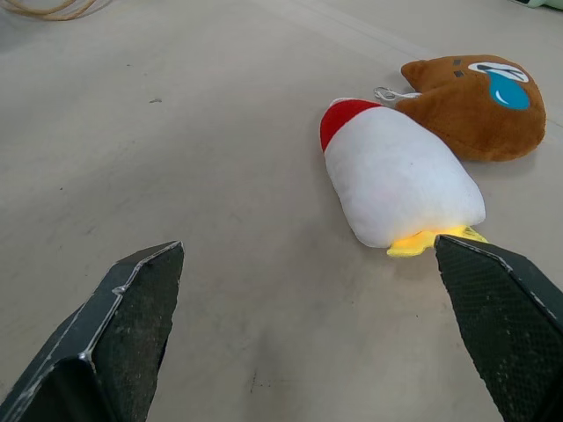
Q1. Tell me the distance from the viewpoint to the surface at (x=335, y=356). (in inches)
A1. 5.5 in.

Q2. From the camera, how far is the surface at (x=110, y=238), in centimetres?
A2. 16.9 cm.

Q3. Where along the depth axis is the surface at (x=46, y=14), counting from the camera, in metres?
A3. 0.300 m.

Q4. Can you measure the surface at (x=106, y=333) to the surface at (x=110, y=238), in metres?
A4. 0.121 m.

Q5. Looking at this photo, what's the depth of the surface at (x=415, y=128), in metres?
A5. 0.171 m.

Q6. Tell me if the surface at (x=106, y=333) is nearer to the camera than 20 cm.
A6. Yes.

